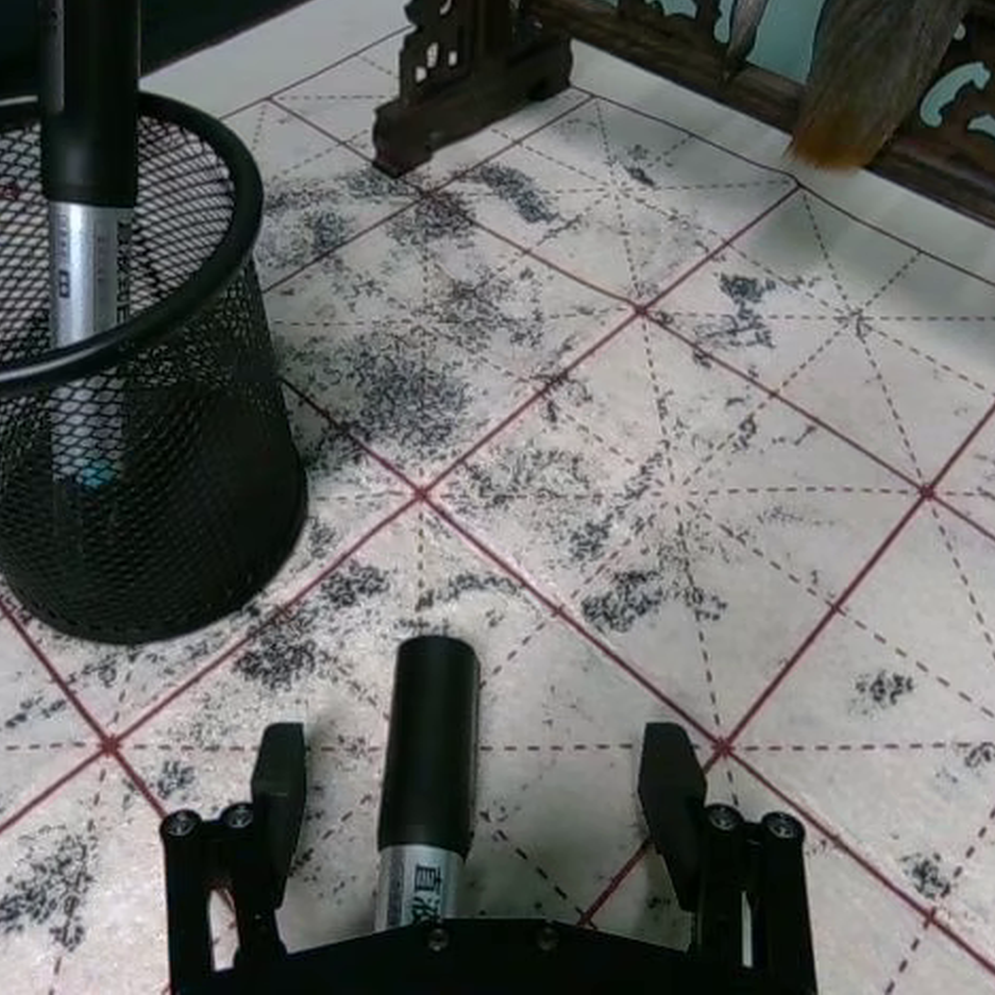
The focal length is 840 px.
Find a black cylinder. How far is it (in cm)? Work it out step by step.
Pixel: (432, 728)
Opposite edges: (424, 844), (442, 637)
Size in the image = sqrt((442 - 424)**2 + (844 - 637)**2) = 208 px
Actual size ~ 4.4 cm
Depth = focal length * actual size / size in the image = 840 * 4.4 / 208 = 17.8 cm
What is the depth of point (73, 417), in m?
0.14
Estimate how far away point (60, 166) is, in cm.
16.4
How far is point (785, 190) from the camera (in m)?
0.31
